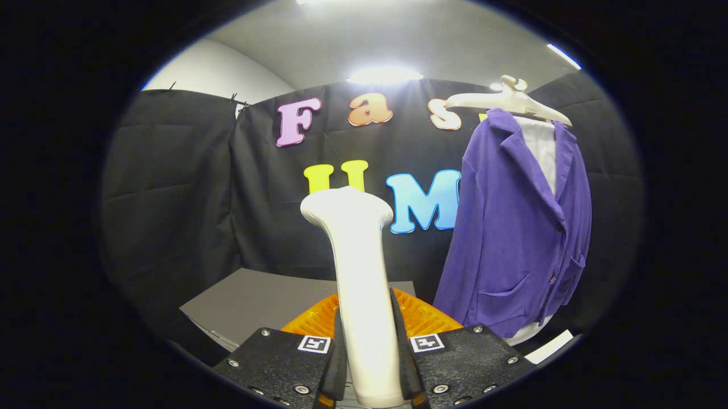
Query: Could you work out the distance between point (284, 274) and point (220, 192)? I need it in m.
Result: Roughly 0.604 m.
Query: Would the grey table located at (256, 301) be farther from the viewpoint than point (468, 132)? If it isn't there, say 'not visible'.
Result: No
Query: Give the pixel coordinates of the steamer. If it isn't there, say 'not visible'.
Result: (358, 272)
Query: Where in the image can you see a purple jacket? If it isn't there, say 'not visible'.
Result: (512, 227)
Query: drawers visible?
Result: No
